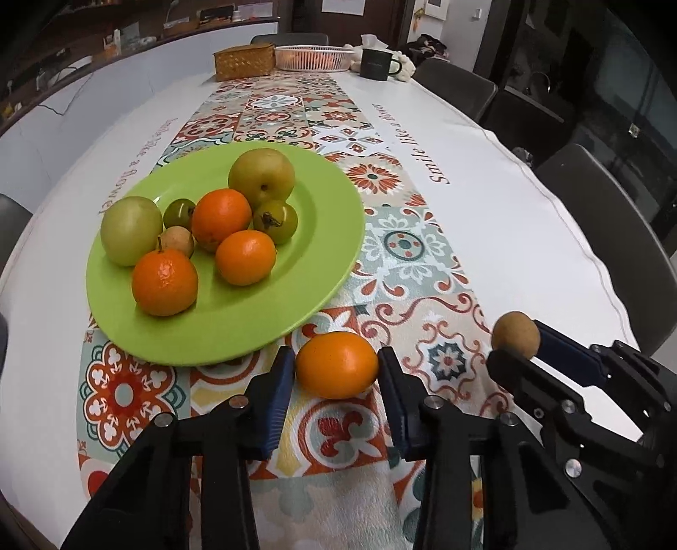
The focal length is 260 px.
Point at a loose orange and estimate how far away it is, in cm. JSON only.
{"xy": [337, 365], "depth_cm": 10.5}
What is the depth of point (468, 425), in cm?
6.7
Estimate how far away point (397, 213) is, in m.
0.21
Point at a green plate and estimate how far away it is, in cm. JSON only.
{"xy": [322, 254], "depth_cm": 15.7}
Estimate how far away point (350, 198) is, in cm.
18.2
